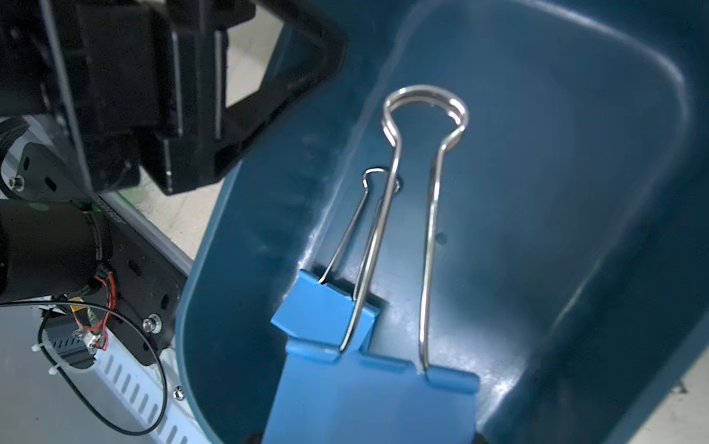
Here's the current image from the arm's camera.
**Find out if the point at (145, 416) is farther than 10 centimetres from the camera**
Yes

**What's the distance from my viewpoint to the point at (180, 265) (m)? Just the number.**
0.257

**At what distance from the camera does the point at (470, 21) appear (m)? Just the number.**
0.179

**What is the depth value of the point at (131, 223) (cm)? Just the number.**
27.6

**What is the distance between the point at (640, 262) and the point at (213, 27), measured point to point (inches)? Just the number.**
6.7

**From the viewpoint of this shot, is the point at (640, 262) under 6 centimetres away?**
No

